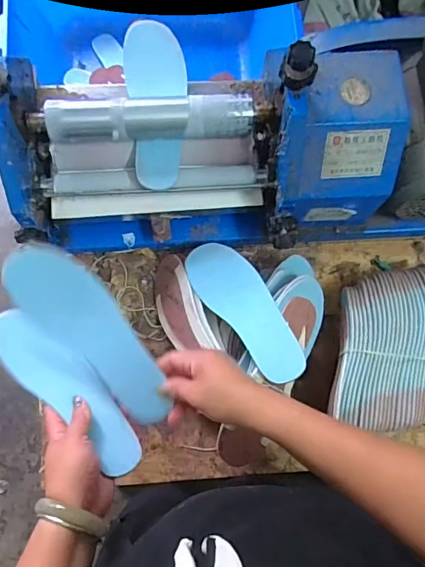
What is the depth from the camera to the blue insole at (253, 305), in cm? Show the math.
Edges: (195, 248), (301, 375)
Actual size across the view ~ 22.2 cm
Apparent size = sqrt((301 - 195)**2 + (375 - 248)**2) = 165 px
Focal length ~ 450 px
Distance from the camera = focal length * actual size / apparent size = 450 * 22.2 / 165 = 60.5 cm
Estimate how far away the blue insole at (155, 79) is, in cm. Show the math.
Edges: (148, 20), (167, 189)
Actual size across the view ~ 23.0 cm
Apparent size = sqrt((167 - 148)**2 + (189 - 20)**2) = 170 px
Distance from the camera = focal length * actual size / apparent size = 450 * 23.0 / 170 = 60.9 cm
